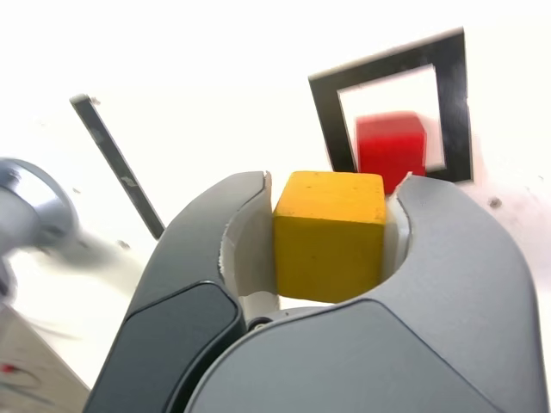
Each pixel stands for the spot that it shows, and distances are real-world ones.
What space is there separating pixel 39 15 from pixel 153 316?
10.93 inches

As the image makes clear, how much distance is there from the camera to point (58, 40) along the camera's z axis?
0.25 metres

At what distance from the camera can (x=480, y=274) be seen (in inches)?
2.58

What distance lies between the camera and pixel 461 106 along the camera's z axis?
22.2 centimetres

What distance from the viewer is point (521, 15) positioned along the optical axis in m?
0.19

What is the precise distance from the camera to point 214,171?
284mm

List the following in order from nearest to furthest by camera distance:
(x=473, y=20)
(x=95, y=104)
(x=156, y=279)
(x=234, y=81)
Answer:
(x=156, y=279)
(x=473, y=20)
(x=234, y=81)
(x=95, y=104)

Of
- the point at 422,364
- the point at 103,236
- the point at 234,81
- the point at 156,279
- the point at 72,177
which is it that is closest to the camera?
the point at 422,364

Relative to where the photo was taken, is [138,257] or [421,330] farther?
[138,257]

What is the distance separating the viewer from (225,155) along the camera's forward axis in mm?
274

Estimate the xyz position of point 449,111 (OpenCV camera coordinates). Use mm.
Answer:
(119, -64, 225)

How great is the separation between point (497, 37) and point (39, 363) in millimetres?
2791

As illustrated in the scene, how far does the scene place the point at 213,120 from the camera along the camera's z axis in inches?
10.23

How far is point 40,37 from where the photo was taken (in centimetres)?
25.0

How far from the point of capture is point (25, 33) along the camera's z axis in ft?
0.82

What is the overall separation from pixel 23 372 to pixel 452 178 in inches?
115.73

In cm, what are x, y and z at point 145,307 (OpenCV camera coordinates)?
(-2.7, 2.1, 7.1)

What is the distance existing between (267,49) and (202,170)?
0.365 ft

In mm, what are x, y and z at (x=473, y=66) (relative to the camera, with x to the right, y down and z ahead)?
(126, -88, 208)

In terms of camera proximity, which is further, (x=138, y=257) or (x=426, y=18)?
(x=138, y=257)

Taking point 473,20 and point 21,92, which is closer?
point 473,20

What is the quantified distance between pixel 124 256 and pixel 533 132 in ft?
1.24

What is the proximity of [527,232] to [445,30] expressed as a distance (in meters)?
0.17
